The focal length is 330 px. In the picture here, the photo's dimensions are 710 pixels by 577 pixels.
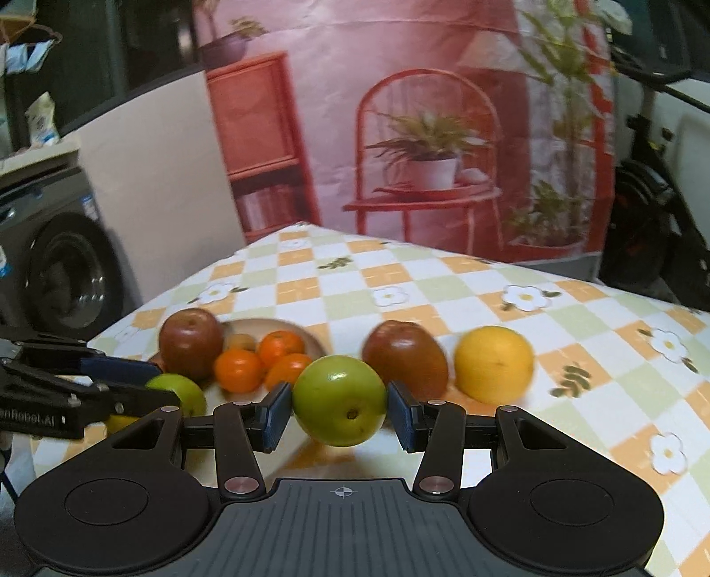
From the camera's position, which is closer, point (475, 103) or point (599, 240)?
point (475, 103)

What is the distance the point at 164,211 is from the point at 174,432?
4.061ft

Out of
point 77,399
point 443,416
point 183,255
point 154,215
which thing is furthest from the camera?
point 183,255

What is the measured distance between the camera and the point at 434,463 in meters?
0.064

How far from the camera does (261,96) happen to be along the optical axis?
0.659m

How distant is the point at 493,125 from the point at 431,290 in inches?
26.77

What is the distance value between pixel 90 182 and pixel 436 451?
1440 millimetres

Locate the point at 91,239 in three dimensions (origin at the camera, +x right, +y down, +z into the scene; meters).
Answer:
(-0.888, -0.252, 0.918)

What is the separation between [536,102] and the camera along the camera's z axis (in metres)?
0.685

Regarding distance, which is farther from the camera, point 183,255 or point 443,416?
point 183,255

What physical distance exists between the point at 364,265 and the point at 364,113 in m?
0.498

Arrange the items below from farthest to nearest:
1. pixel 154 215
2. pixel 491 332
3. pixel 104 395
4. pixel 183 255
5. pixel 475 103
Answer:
pixel 183 255 > pixel 154 215 > pixel 475 103 > pixel 491 332 > pixel 104 395

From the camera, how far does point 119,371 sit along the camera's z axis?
18.5 cm

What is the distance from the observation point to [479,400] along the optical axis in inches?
8.14

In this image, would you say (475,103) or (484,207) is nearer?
(475,103)

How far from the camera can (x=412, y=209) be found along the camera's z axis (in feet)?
2.794

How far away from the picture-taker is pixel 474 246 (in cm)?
91.8

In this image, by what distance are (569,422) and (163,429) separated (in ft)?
0.794

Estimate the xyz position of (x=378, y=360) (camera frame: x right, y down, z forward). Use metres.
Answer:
(0.025, 0.032, 0.213)

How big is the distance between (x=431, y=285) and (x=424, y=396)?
198 millimetres

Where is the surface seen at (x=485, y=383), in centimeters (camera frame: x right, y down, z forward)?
(9.3, 4.6, 19.4)

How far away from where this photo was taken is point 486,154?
2.544 feet

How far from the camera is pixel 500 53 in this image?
611mm
